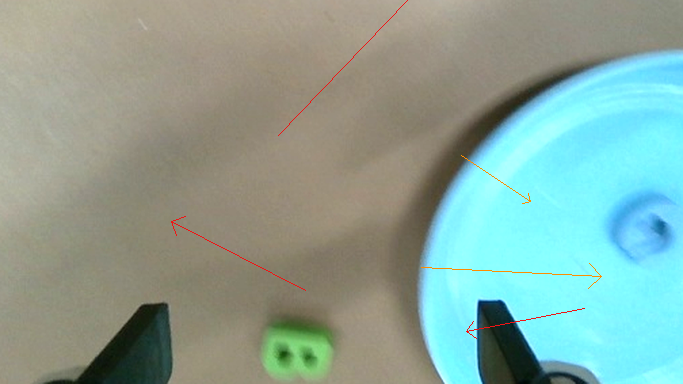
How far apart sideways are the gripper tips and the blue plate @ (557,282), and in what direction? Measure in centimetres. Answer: 10.6 cm right
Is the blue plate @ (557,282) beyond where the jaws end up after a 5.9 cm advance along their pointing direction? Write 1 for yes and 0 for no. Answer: 1
